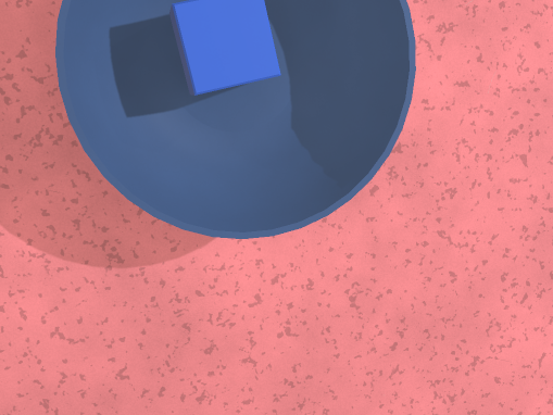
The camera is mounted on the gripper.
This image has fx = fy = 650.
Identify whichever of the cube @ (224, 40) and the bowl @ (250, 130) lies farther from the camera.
bowl
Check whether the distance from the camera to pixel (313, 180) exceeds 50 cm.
no
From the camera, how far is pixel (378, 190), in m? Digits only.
0.337
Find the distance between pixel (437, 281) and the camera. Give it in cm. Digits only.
35.2
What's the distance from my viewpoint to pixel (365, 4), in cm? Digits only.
29.1
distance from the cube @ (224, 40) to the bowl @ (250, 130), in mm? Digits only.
57
